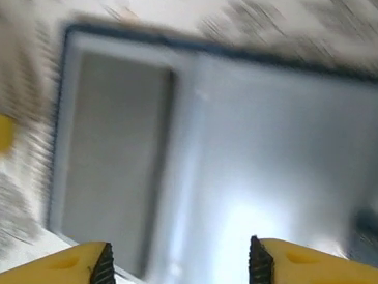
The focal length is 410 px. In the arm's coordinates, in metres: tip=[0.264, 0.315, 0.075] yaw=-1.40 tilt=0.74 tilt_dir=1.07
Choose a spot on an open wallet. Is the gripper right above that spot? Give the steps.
Open wallet: at (298, 157)
Going straight down, the gripper lands at: (270, 208)
Error right in the picture ≈ 0.011 m
Error up in the picture ≈ 0.018 m
Picture right, in the arm's axes = (cos(yaw), sin(yaw)) = (cos(-1.40), sin(-1.40)) = (0.170, -0.985)
Picture up, in the arm's axes = (-sin(yaw), cos(yaw)) = (0.985, 0.170)
Move = error right × picture right + error up × picture up = 0.011 × (0.170, -0.985) + 0.018 × (0.985, 0.170) = (0.020, -0.008) m
New position = tip + move = (0.264, 0.315) + (0.020, -0.008) = (0.284, 0.307) m
Distance to move = √(0.020² + (-0.008)²) = 0.022 m
Lined up (within 0.02 m)? 0.022 ≥ 0.02, so no
